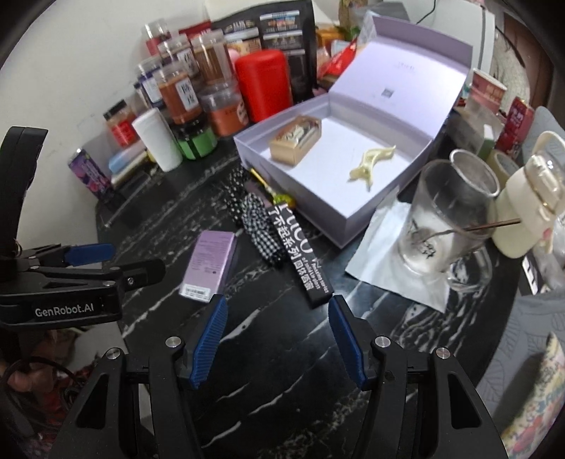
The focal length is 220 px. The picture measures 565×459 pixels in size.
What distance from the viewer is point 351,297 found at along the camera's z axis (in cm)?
22.0

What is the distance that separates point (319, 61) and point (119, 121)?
0.515 m

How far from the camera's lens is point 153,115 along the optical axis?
0.295 metres

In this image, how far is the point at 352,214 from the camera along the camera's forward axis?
0.670 ft

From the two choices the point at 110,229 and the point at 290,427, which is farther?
the point at 110,229

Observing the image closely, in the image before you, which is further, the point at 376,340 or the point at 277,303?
the point at 277,303

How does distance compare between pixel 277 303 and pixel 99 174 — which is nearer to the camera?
pixel 277 303

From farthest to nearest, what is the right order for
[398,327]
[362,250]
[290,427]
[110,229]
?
[110,229]
[362,250]
[398,327]
[290,427]

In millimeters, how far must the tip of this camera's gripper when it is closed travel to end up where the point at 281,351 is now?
107

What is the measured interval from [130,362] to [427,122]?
417mm

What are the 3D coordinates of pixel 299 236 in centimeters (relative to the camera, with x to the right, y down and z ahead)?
(2.3, -0.5, 23.1)

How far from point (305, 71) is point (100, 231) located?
571mm

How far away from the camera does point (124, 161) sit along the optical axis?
0.381 metres

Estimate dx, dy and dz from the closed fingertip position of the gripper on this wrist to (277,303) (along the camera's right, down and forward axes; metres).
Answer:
(-0.001, 0.032, 0.101)

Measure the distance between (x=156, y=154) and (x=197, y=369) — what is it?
1.374 feet

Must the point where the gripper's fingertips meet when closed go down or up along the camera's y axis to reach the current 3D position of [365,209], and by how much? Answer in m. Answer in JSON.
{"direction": "up", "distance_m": 0.070}

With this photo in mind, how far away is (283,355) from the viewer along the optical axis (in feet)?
0.660

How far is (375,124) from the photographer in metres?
0.318

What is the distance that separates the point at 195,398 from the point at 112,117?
20.67 inches

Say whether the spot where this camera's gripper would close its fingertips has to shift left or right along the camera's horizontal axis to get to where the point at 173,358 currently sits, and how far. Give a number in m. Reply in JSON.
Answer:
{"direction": "left", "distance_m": 0.039}

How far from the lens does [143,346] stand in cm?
22.2

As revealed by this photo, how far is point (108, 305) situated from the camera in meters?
0.085

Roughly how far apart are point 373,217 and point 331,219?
0.055 meters

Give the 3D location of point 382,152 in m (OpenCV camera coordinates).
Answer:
(0.166, -0.140, 0.297)

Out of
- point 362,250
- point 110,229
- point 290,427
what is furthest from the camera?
point 110,229

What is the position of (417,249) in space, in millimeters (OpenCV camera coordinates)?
(136, 8, 181)

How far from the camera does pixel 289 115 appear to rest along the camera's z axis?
1.109ft
